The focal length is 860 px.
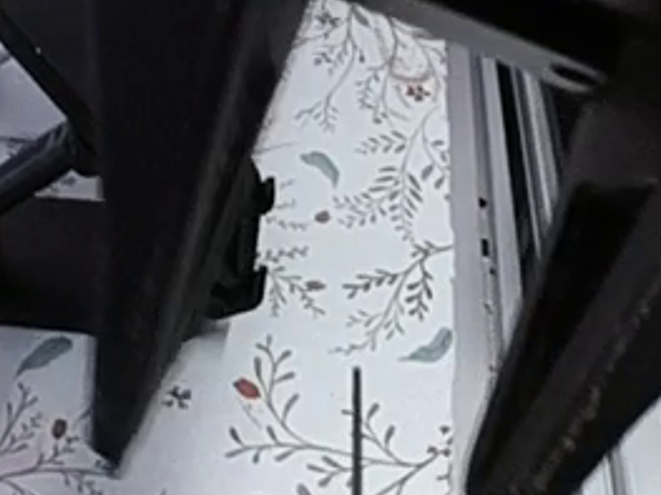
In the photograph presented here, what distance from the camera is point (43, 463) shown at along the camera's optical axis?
0.279 m

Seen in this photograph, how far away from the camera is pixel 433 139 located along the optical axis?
1.453 feet

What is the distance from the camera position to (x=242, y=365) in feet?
1.054

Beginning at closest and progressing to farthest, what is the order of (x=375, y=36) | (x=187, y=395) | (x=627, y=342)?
(x=627, y=342), (x=187, y=395), (x=375, y=36)

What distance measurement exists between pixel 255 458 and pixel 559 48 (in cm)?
20.8

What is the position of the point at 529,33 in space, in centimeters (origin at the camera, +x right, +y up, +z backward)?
(2.9, 3.1, -12.1)

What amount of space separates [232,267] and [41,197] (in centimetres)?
11.0

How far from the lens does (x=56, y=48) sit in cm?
25.2

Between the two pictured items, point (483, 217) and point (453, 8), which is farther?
point (483, 217)

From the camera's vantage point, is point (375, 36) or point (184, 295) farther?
point (375, 36)

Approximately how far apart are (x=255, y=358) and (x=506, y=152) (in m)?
0.193

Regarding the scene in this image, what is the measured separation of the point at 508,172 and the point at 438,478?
188mm

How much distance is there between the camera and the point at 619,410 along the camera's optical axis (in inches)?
3.63

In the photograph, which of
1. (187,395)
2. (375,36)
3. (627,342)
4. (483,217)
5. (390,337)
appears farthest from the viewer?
(375,36)

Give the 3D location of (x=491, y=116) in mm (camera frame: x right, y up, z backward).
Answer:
(88, 72, -461)

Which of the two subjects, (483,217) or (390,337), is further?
(483,217)

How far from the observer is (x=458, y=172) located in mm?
425

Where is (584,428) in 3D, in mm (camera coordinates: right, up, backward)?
(29, -21, -93)

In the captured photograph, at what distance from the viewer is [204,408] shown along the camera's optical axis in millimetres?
305

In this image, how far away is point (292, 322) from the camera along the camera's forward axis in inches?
13.36

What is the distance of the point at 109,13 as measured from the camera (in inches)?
3.29

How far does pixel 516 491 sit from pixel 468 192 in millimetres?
322
